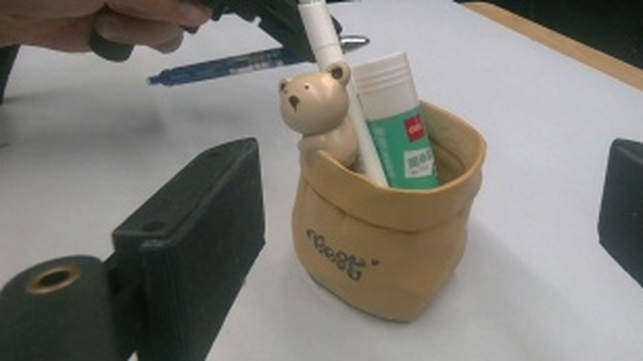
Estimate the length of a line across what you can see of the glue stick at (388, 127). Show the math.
Real size ≈ 2.3 cm
Opposite edges: (369, 133), (419, 119)
Apparent size = √((419 − 369)² + (133 − 119)²) = 52 px
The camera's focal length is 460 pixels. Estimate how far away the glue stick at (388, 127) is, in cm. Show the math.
Depth = focal length × real size / apparent size = 460 × 2.3 / 52 = 20.3 cm
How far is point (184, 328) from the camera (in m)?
0.065
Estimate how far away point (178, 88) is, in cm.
36.9
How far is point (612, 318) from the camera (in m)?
0.213
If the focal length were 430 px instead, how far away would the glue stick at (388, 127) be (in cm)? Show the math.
Depth = focal length × real size / apparent size = 430 × 2.3 / 52 = 19.0 cm
